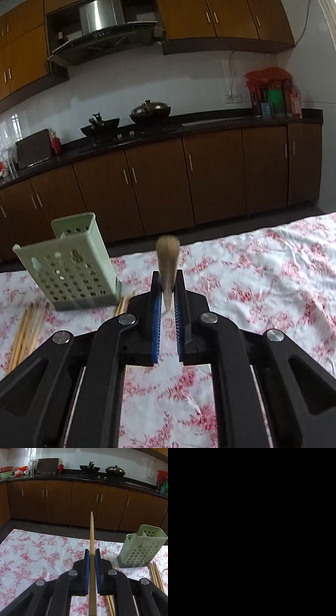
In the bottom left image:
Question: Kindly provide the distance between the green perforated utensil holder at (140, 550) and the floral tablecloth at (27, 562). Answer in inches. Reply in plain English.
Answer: Taking depth into account, the green perforated utensil holder at (140, 550) and the floral tablecloth at (27, 562) are 14.2 inches apart.

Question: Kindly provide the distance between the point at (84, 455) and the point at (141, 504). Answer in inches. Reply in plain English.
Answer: Taking depth into account, the point at (84, 455) and the point at (141, 504) are 49.8 inches apart.

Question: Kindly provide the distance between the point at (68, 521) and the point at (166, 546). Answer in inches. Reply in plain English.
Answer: Taking depth into account, the point at (68, 521) and the point at (166, 546) are 52.6 inches apart.

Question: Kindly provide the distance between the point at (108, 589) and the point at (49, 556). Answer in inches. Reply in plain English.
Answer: Taking depth into account, the point at (108, 589) and the point at (49, 556) are 12.3 inches apart.

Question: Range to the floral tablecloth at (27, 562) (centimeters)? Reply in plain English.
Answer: Relative to the camera, the floral tablecloth at (27, 562) sits at a depth of 30.6 centimeters.

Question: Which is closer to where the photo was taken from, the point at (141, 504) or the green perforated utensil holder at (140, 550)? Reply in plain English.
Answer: Checking the point at (141, 504) against the green perforated utensil holder at (140, 550), the one with less depth is the green perforated utensil holder at (140, 550).

